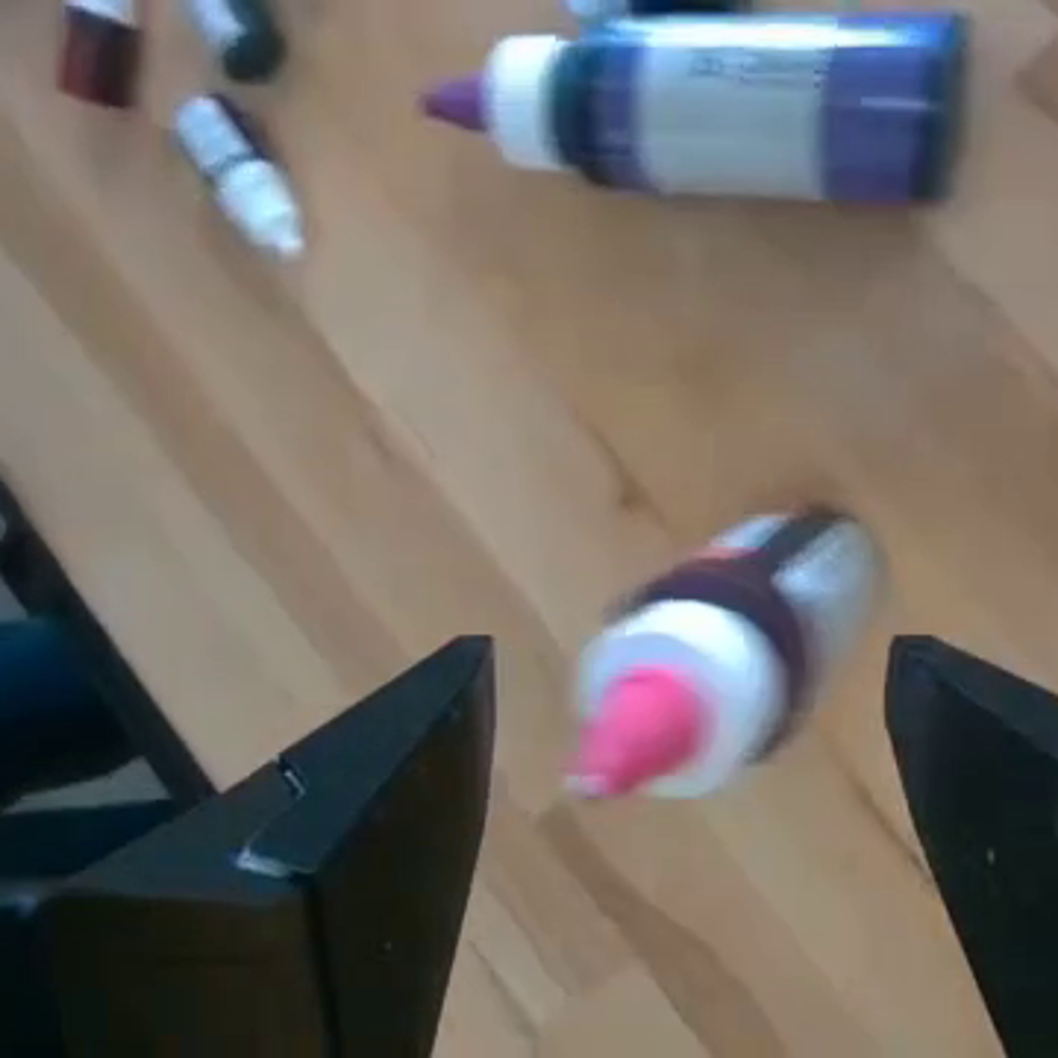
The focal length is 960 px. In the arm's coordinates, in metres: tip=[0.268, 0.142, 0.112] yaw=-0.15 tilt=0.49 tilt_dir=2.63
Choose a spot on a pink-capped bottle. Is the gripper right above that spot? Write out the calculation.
Pink-capped bottle: at (712, 662)
Going straight down, the gripper lands at: (909, 519)
Gap right in the picture ≈ -0.009 m
Gap up in the picture ≈ -0.005 m
Picture right, in the arm's axes = (cos(yaw), sin(yaw)) = (cos(-0.15), sin(-0.15)) = (0.989, -0.149)
Picture up, in the arm's axes = (-sin(yaw), cos(yaw)) = (0.149, 0.989)
Move = gap right × picture right + gap up × picture up = -0.009 × (0.989, -0.149) + (-0.005) × (0.149, 0.989) = (-0.010, -0.004) m
New position = tip + move = (0.268, 0.142) + (-0.010, -0.004) = (0.258, 0.138) m
Distance to move = √((-0.010)² + (-0.004)²) = 0.011 m
Lined up (within 0.02 m)? 0.011 < 0.02, so yes
